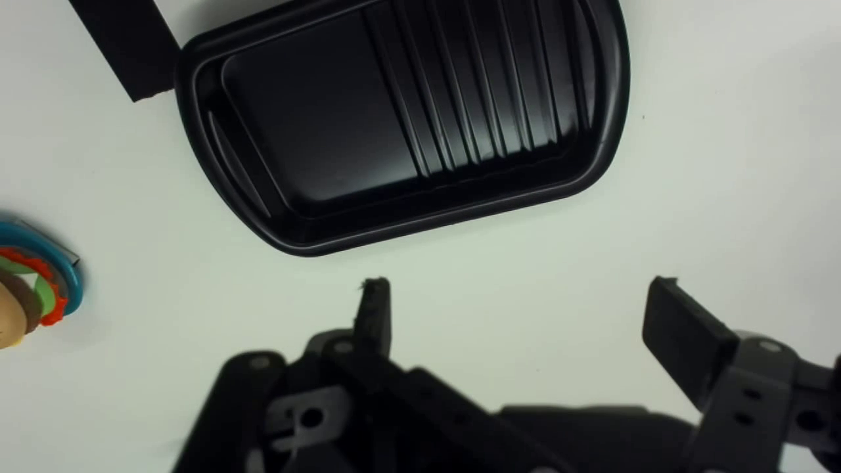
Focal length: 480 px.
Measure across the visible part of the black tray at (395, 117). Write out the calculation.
Real size ≈ 25.5 cm
Edges: (197, 153), (628, 52)
Size in pixels = √((628 − 197)² + (153 − 52)²) = 443 px
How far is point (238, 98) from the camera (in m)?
0.309
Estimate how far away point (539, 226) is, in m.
0.343
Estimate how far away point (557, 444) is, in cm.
8.7
